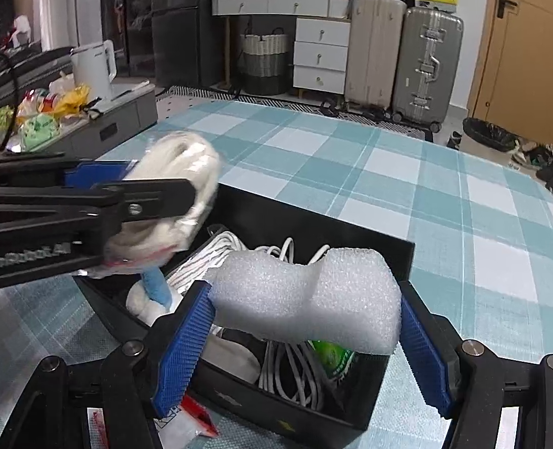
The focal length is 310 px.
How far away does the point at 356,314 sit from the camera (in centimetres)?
8.5

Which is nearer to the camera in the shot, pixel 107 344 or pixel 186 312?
pixel 186 312

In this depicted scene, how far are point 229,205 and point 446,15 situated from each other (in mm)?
1747

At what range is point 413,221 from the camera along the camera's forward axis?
30.7cm

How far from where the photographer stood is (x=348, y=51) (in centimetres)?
159.4

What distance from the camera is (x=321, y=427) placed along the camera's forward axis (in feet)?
0.361

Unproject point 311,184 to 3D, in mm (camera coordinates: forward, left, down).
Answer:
(357, -41, -46)

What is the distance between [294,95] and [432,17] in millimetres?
1054

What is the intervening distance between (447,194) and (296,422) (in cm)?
33.6

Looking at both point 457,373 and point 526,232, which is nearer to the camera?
point 457,373

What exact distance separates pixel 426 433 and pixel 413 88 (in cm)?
179.8

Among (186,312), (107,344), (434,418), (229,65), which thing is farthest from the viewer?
(229,65)

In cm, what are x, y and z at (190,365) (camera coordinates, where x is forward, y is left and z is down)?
(8.9, 2.8, 4.5)

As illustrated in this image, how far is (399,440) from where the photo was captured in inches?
5.69

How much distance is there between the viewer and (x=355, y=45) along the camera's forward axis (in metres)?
1.547

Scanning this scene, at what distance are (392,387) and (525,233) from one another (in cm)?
27.3

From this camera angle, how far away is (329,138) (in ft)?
1.503

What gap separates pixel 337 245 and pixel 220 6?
7.147 ft

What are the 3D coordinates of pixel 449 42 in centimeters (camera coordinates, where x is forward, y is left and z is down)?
(127.0, -92.0, -98.3)

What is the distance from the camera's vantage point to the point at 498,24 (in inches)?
53.18

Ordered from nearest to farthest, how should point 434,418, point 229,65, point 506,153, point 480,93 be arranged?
point 434,418 < point 506,153 < point 480,93 < point 229,65

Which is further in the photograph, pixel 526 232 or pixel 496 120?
pixel 496 120

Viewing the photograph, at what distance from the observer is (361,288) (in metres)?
0.086
